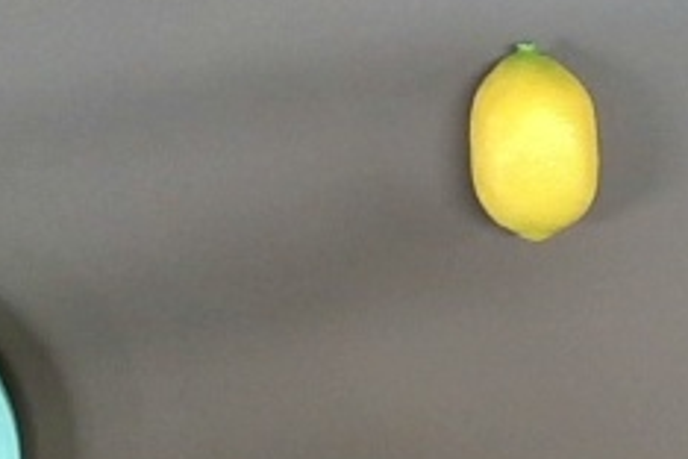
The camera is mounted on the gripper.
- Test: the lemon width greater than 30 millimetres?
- Yes.
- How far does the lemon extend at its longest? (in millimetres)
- 91 millimetres.
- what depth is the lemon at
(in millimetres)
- 513 millimetres.
